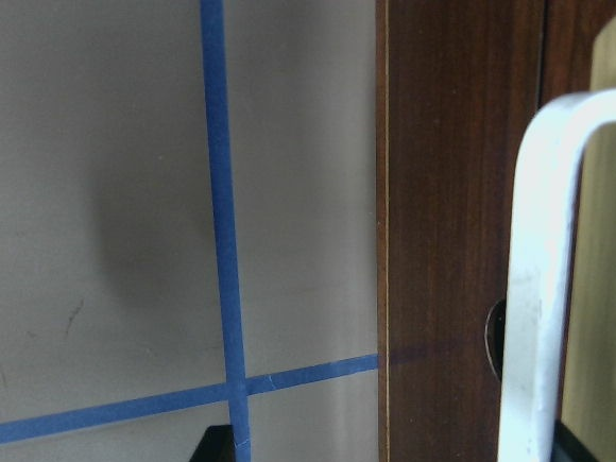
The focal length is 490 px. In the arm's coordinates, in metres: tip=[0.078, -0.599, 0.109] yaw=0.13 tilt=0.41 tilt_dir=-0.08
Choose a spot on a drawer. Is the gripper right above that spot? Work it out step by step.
Drawer: at (446, 212)
Spot straight below the gripper: (284, 329)
Error right in the picture ~ 0.055 m
Error up in the picture ~ 0.064 m
Picture right, in the arm's axes = (cos(yaw), sin(yaw)) = (cos(0.13), sin(0.13)) = (0.992, 0.130)
Picture up, in the arm's axes = (-sin(yaw), cos(yaw)) = (-0.130, 0.992)
Move = error right * picture right + error up * picture up = 0.055 * (0.992, 0.130) + 0.064 * (-0.130, 0.992) = (0.046, 0.071) m
Goal = tip + move = (0.078, -0.599) + (0.046, 0.071) = (0.124, -0.528) m
Distance to move = sqrt(0.046**2 + 0.071**2) = 0.085 m
Lined up (within 0.02 m)? 0.085 >= 0.02, so no
